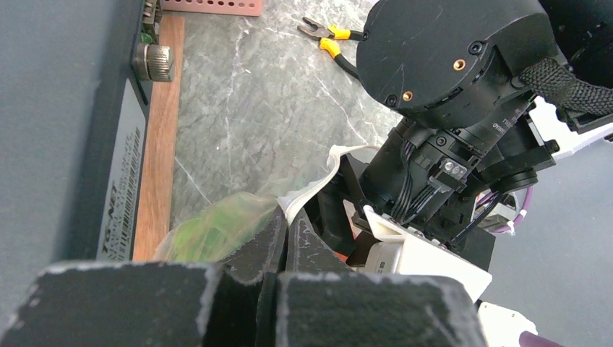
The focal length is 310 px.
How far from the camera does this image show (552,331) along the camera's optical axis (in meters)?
0.39

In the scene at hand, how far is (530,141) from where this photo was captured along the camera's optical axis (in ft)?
0.98

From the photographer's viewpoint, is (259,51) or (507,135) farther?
(259,51)

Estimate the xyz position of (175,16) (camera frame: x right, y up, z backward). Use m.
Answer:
(-0.188, 0.228, -0.446)

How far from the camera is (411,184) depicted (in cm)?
19.0

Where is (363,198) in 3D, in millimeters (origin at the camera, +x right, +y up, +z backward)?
(35, -14, -190)

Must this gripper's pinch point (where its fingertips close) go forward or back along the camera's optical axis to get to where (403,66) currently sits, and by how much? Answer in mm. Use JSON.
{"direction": "back", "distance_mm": 22}

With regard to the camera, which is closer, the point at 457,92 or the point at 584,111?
the point at 457,92

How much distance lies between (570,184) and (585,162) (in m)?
0.07

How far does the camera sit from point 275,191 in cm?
38.8

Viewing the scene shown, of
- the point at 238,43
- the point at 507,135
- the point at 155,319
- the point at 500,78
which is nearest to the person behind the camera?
the point at 155,319

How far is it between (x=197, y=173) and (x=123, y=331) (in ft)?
1.20

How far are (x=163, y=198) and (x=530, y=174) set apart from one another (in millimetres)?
390

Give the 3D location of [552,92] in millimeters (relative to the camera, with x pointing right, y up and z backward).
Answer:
(116, 39, -145)

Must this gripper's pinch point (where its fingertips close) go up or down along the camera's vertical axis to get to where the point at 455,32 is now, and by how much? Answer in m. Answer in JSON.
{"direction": "up", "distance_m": 0.071}

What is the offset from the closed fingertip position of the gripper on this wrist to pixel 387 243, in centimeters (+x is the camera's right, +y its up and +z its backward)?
(5.0, -1.9, -1.9)

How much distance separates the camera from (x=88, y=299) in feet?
0.10

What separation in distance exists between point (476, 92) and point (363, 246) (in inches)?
4.07

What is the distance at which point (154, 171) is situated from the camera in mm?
356

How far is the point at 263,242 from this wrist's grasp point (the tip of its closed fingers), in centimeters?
5.4

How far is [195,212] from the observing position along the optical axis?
14.16 inches

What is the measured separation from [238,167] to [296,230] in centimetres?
29.7

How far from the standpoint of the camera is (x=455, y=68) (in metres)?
0.12

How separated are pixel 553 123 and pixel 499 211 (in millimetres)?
182

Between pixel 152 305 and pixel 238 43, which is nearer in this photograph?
pixel 152 305

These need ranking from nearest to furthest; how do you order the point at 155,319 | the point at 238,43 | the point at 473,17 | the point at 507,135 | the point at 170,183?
the point at 155,319, the point at 473,17, the point at 507,135, the point at 170,183, the point at 238,43

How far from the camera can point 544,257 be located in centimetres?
43.2
